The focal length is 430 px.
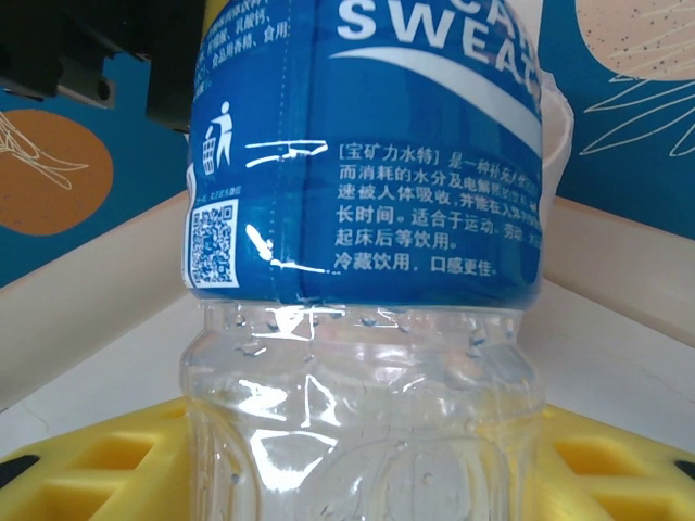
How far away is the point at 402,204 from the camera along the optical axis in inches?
2.66

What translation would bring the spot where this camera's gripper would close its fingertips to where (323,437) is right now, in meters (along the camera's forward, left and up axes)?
(-0.029, 0.005, 0.006)

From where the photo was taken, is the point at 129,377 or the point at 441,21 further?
the point at 129,377

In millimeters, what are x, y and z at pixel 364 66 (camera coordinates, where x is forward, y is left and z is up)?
(68, -3, 31)

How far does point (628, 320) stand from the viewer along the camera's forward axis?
50.4 cm

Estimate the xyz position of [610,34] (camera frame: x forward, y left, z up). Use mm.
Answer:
(374, -235, 201)

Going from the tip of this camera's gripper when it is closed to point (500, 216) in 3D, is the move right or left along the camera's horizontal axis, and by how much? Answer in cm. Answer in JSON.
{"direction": "right", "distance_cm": 2.6}

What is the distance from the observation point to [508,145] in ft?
0.252

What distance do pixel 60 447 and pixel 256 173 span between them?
5.3cm

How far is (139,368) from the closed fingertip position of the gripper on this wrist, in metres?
0.580

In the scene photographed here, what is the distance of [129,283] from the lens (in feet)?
2.231

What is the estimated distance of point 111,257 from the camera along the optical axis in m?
0.643

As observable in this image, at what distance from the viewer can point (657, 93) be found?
371mm

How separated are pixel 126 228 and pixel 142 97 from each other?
0.193m

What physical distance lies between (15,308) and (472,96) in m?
0.708

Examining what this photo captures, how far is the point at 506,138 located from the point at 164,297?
743 millimetres

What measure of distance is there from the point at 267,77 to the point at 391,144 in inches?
0.94

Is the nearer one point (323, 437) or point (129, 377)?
point (323, 437)

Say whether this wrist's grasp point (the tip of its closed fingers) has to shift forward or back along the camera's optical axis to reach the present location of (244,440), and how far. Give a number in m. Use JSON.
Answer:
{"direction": "back", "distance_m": 0.026}

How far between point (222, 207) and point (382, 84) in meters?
0.034

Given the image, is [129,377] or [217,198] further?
[129,377]

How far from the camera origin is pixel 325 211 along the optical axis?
6.7 cm

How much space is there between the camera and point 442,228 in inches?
2.70

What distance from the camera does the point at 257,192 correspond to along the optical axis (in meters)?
0.071

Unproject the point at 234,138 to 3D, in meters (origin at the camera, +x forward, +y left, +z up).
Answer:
(0.074, 0.019, 0.021)
